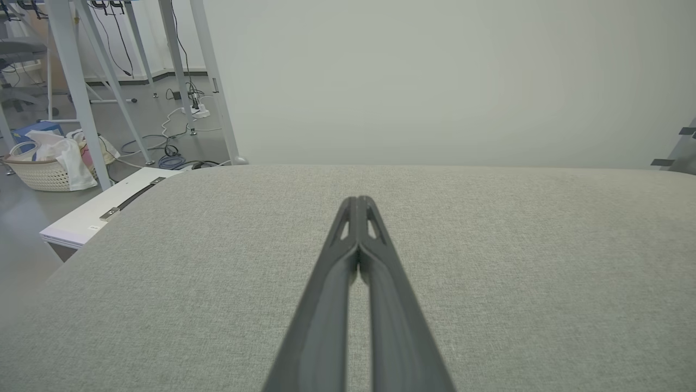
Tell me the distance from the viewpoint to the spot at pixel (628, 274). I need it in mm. 263 millimeters.
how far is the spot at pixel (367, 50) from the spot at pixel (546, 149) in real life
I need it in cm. 52.4 centimeters.
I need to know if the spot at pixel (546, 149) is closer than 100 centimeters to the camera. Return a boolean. True
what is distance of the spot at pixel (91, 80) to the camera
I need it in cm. 229.4 centimeters.
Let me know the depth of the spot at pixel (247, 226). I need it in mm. 331 millimeters.
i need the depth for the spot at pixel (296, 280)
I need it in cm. 26.4 centimeters.
